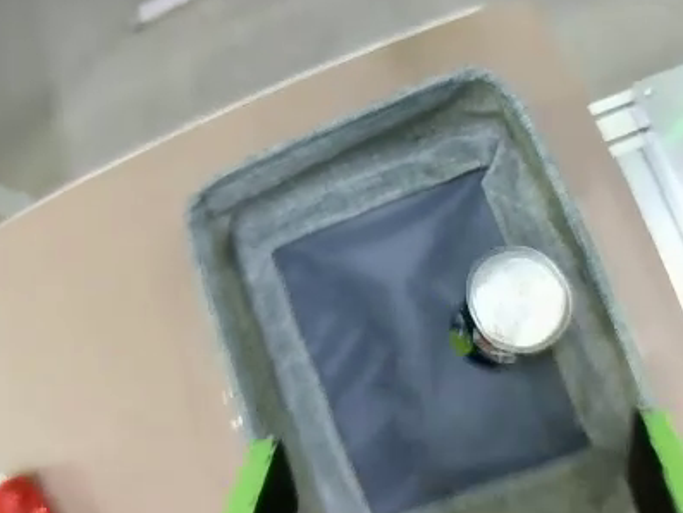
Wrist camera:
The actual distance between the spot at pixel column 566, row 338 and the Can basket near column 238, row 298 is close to 0.223m.
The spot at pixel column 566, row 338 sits 0.398m from the camera.
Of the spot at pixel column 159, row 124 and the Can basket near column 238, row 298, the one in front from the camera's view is the Can basket near column 238, row 298.
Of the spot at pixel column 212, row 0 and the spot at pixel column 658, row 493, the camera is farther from the spot at pixel column 212, row 0.
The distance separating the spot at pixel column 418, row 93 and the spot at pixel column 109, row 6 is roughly 1.597m.
